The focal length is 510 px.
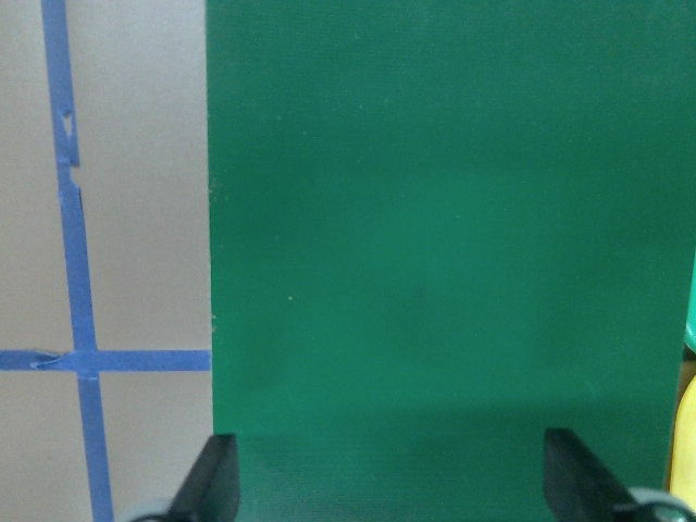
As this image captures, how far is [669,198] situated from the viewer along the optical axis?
0.495ft

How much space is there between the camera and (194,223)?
0.734 ft

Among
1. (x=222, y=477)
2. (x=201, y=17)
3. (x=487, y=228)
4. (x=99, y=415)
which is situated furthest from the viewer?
(x=99, y=415)

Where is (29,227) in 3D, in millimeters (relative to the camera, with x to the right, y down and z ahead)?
(-142, -15, 224)

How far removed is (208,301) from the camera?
22.9 centimetres

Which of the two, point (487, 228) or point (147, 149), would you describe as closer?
point (487, 228)

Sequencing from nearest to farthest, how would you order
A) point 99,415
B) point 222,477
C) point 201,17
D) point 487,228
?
1. point 222,477
2. point 487,228
3. point 201,17
4. point 99,415

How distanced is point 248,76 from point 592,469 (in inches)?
5.38

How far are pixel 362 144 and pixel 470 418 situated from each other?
0.092 metres

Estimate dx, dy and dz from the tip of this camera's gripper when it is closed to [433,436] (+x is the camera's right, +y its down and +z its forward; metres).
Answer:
(0.015, -0.001, 0.003)

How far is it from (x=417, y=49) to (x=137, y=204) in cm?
14.2

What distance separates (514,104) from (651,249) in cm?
6.1

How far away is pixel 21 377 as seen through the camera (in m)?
0.235

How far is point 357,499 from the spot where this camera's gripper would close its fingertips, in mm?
24

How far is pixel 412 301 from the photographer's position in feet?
0.511

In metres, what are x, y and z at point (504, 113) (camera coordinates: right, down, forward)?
(0.045, -0.043, 0.147)

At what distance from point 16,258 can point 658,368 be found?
10.17 inches

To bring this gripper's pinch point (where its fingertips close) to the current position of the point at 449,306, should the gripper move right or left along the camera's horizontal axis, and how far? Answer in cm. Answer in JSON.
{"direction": "right", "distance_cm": 1.9}

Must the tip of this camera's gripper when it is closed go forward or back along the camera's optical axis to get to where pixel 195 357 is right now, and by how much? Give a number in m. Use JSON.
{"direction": "forward", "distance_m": 0.073}

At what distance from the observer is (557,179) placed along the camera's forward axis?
15.0 cm

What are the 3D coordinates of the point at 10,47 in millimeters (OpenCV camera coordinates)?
(-144, -91, 213)

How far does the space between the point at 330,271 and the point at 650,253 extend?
9.8 centimetres

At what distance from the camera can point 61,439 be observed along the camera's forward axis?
0.240 m

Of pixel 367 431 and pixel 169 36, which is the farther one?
pixel 169 36

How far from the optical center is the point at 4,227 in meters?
0.224

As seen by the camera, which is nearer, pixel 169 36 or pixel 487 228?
pixel 487 228

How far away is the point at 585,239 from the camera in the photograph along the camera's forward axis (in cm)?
15.3
